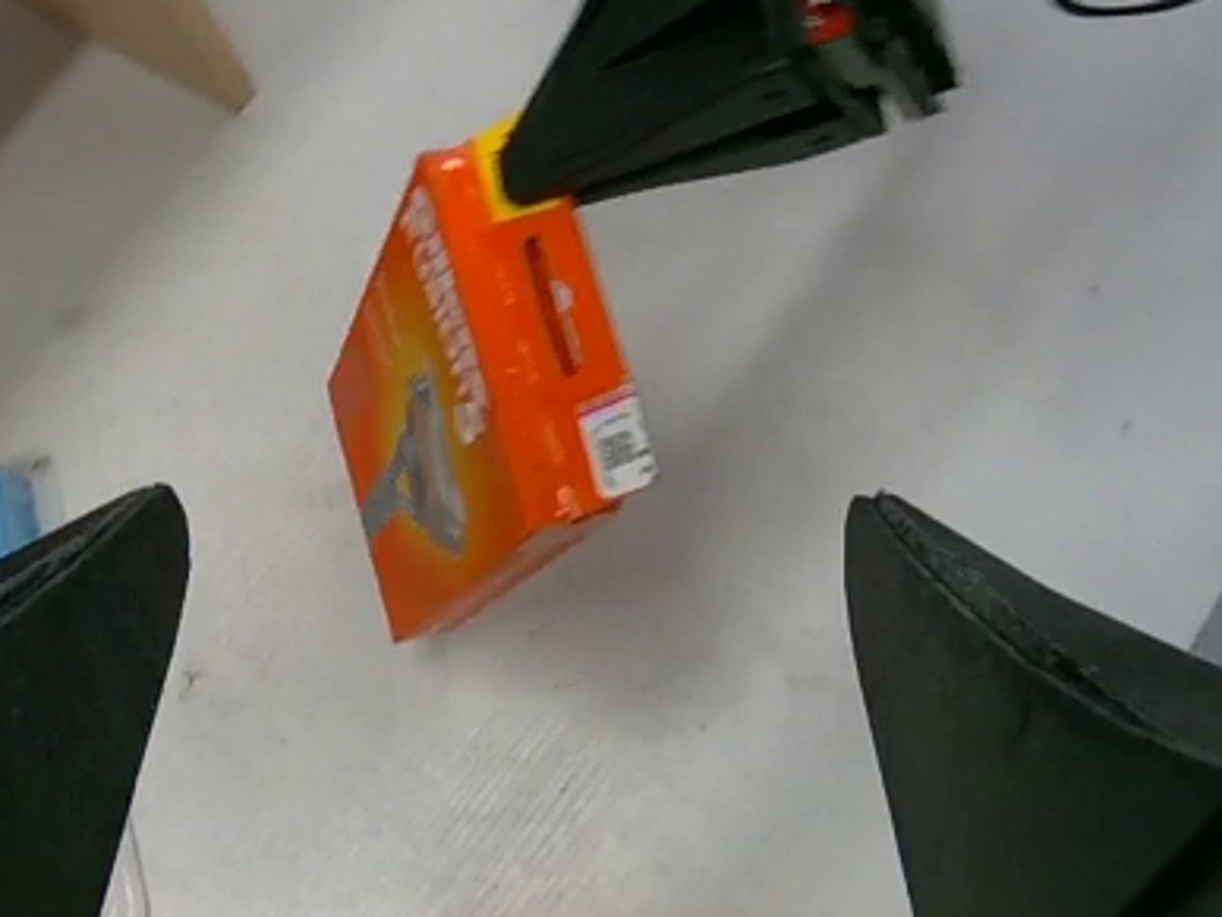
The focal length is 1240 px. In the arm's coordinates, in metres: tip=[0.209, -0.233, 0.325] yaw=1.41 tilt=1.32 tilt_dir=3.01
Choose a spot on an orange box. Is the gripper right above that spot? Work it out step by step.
Orange box: at (486, 404)
Going straight down, the gripper lands at: (657, 794)
Gap right in the picture ≈ -0.028 m
Gap up in the picture ≈ 0.067 m
Picture right, in the arm's axes = (cos(yaw), sin(yaw)) = (cos(1.41), sin(1.41)) = (0.160, 0.987)
Picture up, in the arm's axes = (-sin(yaw), cos(yaw)) = (-0.987, 0.160)
Move = gap right × picture right + gap up × picture up = -0.028 × (0.160, 0.987) + 0.067 × (-0.987, 0.160) = (-0.071, -0.017) m
Goal = tip + move = (0.209, -0.233) + (-0.071, -0.017) = (0.138, -0.250) m
Length of the move = √((-0.071)² + (-0.017)²) = 0.073 m
Lined up (within 0.02 m)? 0.073 ≥ 0.02, so no
